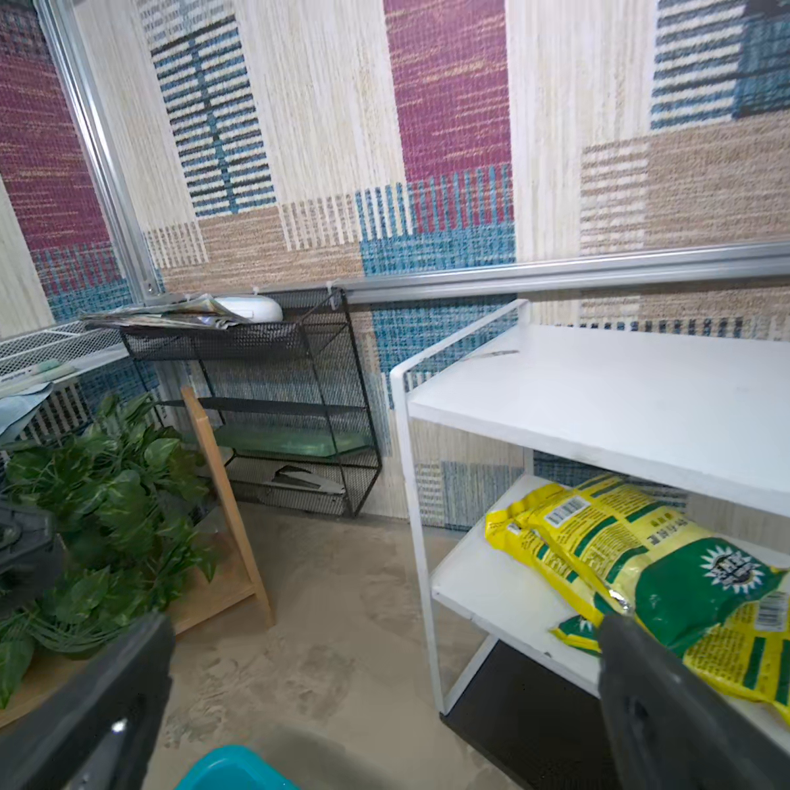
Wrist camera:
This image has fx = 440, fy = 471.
Please report the distance between the fingertips and the bag at pixel (670,574).

approximately 30cm

